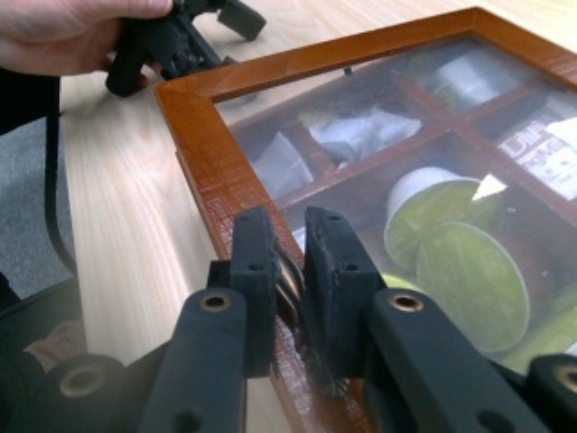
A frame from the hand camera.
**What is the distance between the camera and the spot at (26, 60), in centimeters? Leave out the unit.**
27.8

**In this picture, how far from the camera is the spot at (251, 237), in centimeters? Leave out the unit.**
9.2

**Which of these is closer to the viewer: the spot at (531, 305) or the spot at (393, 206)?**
spot at (531, 305)

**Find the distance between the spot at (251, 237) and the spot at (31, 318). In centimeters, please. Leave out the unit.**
40.2

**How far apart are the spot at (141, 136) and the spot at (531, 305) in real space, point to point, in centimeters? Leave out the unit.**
28.8

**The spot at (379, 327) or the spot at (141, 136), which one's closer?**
spot at (379, 327)

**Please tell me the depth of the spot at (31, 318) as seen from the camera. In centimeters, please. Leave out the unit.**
38.3

